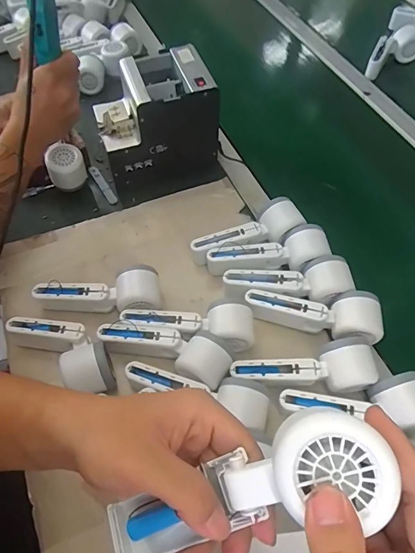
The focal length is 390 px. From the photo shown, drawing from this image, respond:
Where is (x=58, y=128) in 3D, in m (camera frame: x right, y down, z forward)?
(-0.217, -0.214, 0.566)

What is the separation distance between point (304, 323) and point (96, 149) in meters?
0.45

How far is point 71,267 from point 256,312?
28.4cm

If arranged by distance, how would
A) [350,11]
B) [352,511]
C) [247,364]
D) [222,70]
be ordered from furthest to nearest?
[350,11]
[222,70]
[247,364]
[352,511]

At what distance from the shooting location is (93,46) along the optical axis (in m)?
0.85

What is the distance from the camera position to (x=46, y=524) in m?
0.39

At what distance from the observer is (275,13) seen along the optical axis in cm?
143.9

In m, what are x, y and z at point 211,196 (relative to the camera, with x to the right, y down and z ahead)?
(0.005, -0.131, 0.656)

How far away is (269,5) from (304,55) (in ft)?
0.78

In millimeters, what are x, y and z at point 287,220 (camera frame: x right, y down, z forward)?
(113, -79, 564)

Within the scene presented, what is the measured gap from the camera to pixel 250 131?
119.0cm

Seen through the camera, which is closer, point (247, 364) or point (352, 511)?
point (352, 511)

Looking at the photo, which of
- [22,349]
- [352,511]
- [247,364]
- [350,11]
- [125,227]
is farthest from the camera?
[350,11]

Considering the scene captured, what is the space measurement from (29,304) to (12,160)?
0.19m

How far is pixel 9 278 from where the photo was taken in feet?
1.82

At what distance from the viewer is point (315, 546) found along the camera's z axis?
0.16 meters

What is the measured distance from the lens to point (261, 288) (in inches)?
20.38

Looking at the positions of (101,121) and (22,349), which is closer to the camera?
(22,349)

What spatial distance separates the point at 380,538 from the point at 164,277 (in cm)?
42.7

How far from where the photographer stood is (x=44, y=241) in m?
0.60

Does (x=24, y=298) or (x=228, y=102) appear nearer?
(x=24, y=298)

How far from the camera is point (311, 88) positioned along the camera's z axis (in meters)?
1.59

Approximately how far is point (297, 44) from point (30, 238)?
142.4 centimetres
